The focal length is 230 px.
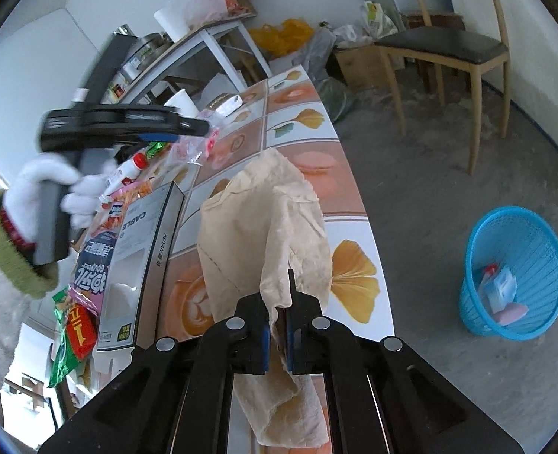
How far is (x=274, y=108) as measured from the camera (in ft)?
0.958

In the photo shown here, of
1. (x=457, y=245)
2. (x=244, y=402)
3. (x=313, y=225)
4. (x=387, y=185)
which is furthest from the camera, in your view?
(x=387, y=185)

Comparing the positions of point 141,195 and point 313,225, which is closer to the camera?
point 313,225

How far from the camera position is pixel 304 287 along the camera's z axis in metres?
0.115

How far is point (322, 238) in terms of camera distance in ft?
0.418

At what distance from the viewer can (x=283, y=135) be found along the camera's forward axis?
0.229 metres

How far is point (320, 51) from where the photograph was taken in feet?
3.092

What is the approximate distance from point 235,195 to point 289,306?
88mm

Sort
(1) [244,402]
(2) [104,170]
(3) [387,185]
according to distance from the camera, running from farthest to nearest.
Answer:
(3) [387,185], (2) [104,170], (1) [244,402]

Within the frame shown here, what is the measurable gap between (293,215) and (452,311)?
1.741 feet

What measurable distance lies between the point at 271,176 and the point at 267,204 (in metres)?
0.026

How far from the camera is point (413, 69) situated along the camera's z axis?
1032 millimetres

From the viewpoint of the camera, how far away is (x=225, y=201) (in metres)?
0.150

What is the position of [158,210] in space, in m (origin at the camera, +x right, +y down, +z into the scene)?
(-0.119, -0.016, 0.205)

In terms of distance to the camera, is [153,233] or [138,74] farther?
[138,74]

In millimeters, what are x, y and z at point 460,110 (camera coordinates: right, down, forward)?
(818, -526, 694)

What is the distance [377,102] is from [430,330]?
107.2cm

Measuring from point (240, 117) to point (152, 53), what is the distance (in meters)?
0.712

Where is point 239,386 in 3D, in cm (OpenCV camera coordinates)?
(-2.0, 8.0, 9.4)

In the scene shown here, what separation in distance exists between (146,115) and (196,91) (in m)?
1.695

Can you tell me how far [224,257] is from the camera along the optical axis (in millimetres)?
137

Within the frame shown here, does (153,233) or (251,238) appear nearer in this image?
(251,238)

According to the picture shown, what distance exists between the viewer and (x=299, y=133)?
0.729 feet
